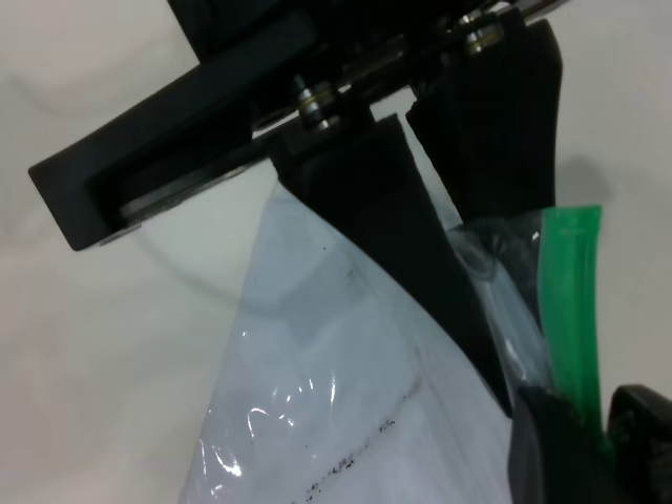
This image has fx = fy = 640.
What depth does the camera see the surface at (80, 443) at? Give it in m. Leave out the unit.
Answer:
0.304
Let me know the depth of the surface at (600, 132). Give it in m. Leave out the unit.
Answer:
0.285
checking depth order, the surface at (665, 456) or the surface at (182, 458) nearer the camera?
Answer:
surface at (665, 456)
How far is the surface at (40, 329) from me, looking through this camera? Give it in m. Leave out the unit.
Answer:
0.327
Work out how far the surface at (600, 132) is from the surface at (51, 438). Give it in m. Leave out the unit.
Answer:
0.291
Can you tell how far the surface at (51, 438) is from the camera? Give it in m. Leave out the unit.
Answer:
0.309
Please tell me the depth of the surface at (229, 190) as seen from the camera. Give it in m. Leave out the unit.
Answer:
0.322
